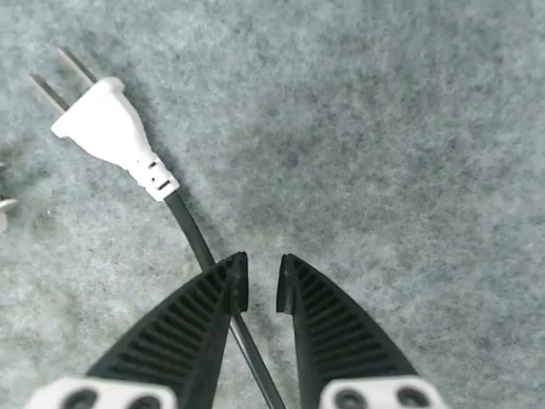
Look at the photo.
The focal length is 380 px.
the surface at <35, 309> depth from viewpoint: 6 in
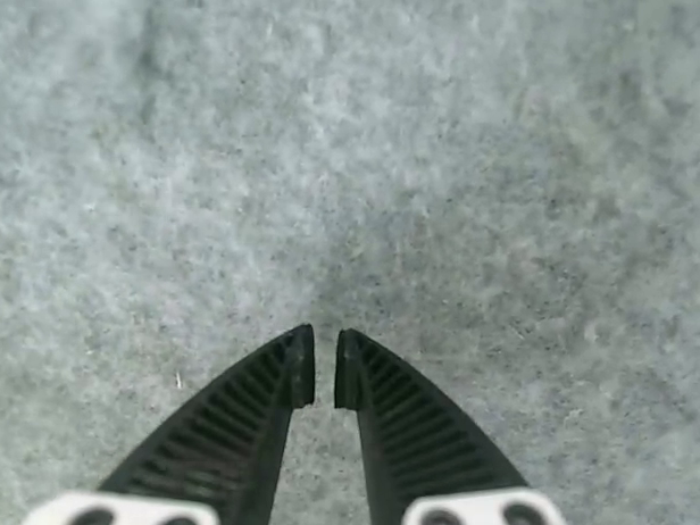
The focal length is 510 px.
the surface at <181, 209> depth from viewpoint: 5 in
